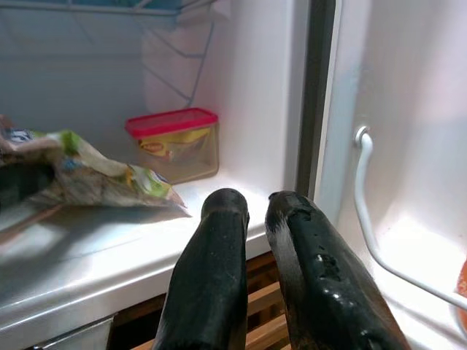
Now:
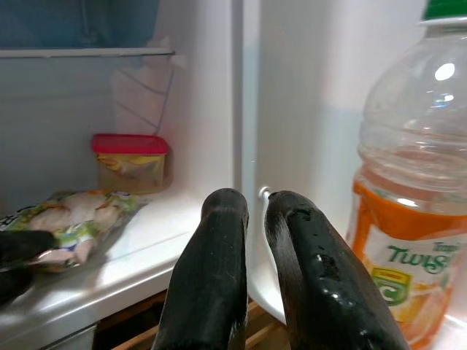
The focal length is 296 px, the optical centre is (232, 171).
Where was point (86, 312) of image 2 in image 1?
[101, 301]
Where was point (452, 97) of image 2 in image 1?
out of view
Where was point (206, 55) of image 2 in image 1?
out of view
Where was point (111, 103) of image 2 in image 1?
[140, 72]
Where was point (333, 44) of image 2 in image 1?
out of view
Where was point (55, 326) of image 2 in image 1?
[63, 314]
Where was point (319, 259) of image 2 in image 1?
on the gripper
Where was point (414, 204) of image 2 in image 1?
out of view
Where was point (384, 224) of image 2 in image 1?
out of view
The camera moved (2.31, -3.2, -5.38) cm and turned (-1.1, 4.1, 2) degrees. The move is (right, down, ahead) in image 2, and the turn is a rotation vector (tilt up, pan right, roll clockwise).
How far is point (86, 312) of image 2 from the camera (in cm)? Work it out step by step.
Match in image 1: (101, 301)
Lens distortion: small
With the camera's turn undone = (101, 301) rotated by (1.1, -4.1, -2) degrees = (81, 304)
Parallax in y = 304 - 312 = -8 px, too small to triangulate
Estimated depth: about 26.4 cm
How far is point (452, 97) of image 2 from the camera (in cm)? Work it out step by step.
Match in image 1: out of view, so can't triangulate
Estimated depth: about 12.1 cm
